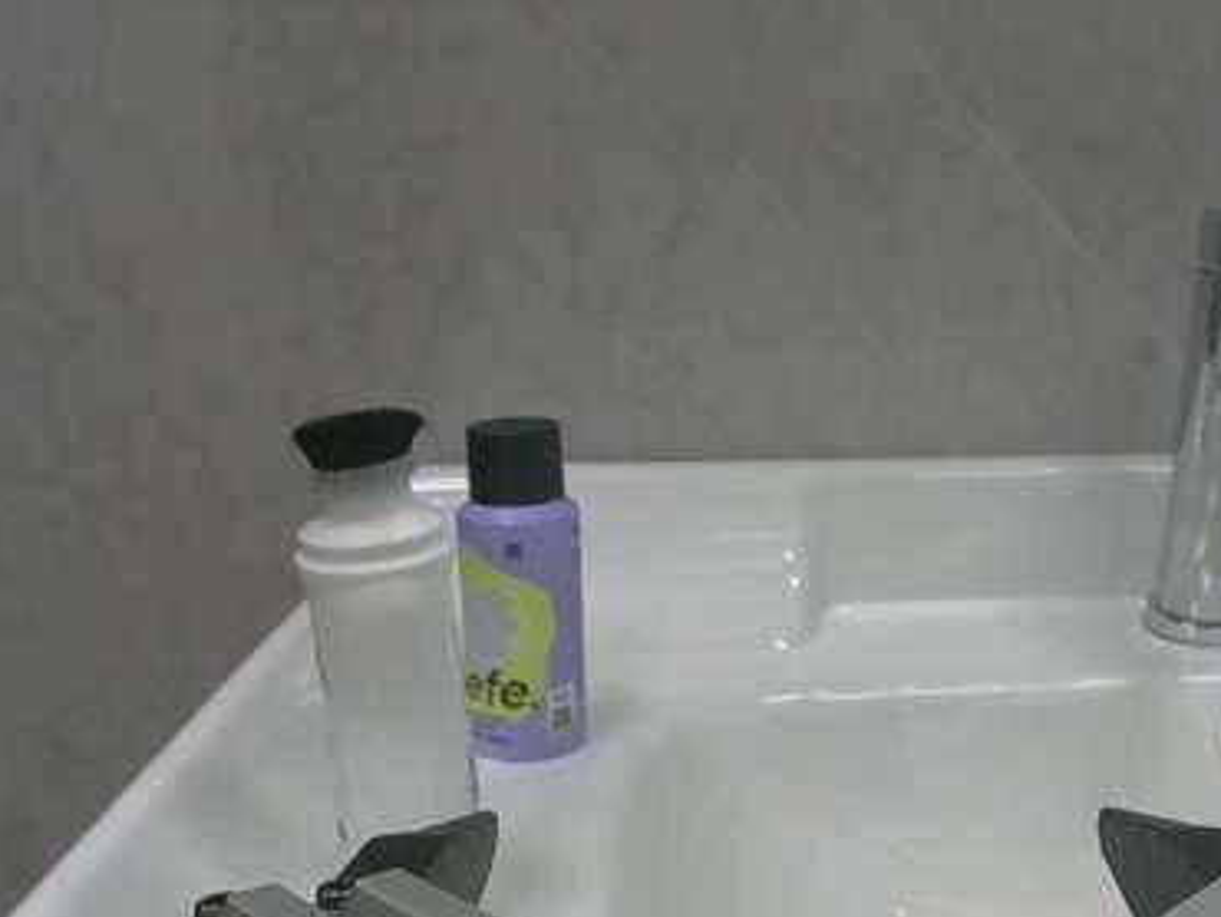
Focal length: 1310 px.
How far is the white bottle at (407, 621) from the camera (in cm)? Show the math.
Physical size: about 3.8 cm
Edges: (313, 636), (460, 613)
Size in pixels = sqrt((460 - 313)^2 + (636 - 613)^2) = 149 px
Distance = focal length * physical size / size in pixels = 1310 * 3.8 / 149 = 33.4 cm
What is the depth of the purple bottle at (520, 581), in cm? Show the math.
Physical size: about 12.1 cm
Edges: (516, 417), (525, 760)
Size in pixels = sqrt((525 - 516)^2 + (760 - 417)^2) = 343 px
Distance = focal length * physical size / size in pixels = 1310 * 12.1 / 343 = 46.2 cm
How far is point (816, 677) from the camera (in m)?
0.550
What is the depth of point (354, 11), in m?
0.581
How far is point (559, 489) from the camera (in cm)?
46.1
